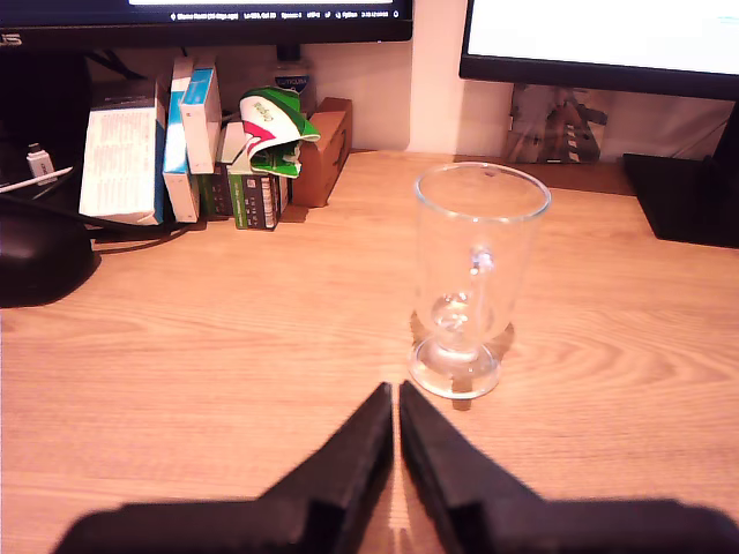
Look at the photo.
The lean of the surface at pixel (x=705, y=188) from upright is 89°.
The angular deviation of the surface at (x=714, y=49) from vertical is 8°.
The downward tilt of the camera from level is 34°.
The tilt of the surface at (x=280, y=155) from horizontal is 41°.
